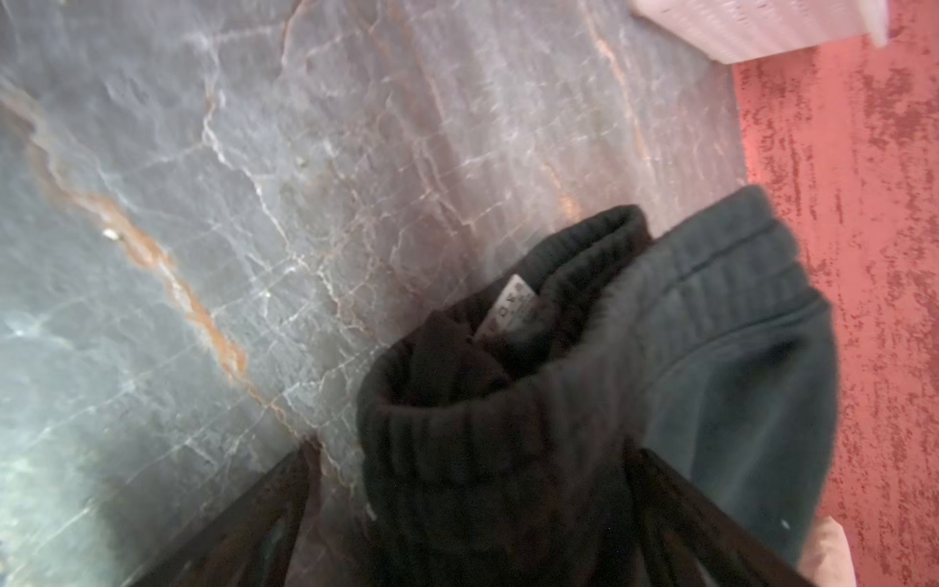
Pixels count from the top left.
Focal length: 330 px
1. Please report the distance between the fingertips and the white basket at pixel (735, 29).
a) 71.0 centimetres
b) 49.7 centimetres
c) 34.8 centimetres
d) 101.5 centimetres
c
